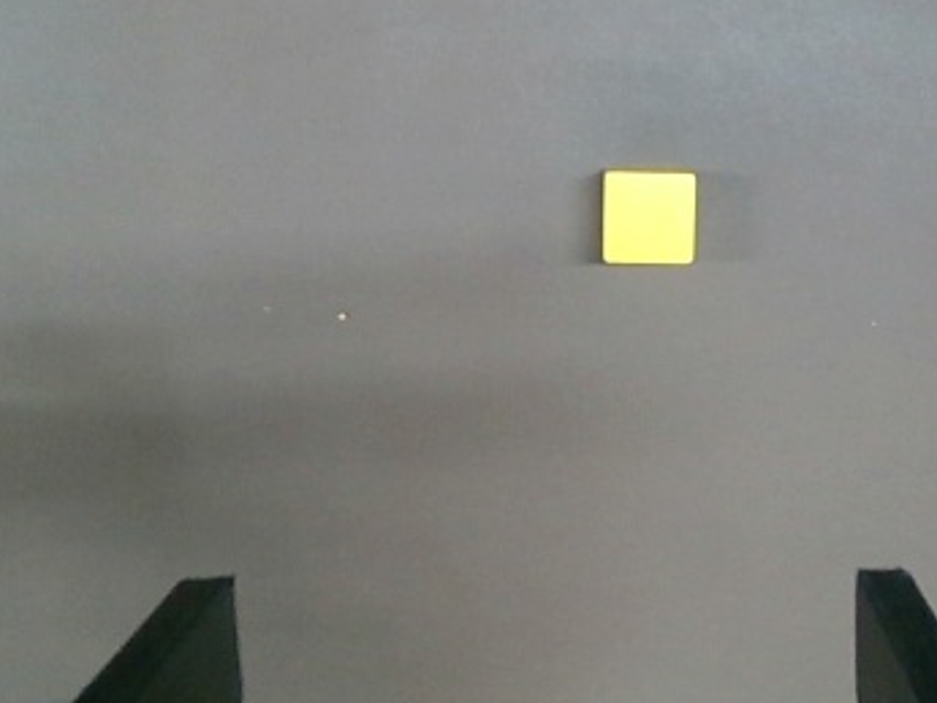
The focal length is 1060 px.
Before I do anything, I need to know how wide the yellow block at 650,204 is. To grasp the yellow block at 650,204, the gripper must open about 0.048 metres.
